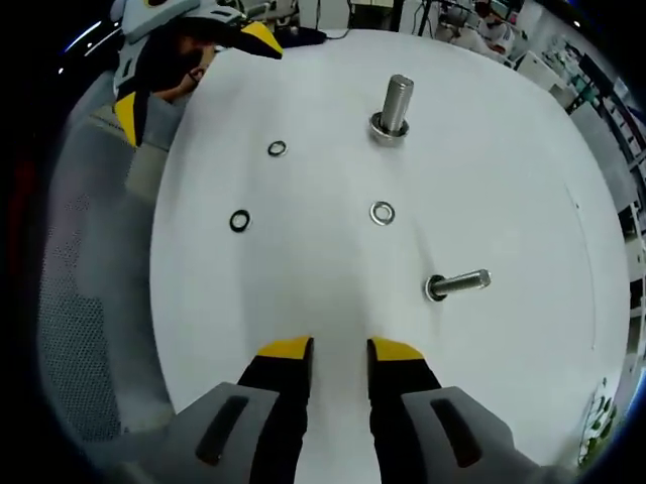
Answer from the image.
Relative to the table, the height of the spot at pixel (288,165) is 0.0 centimeters.
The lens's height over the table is 14.4 centimeters.
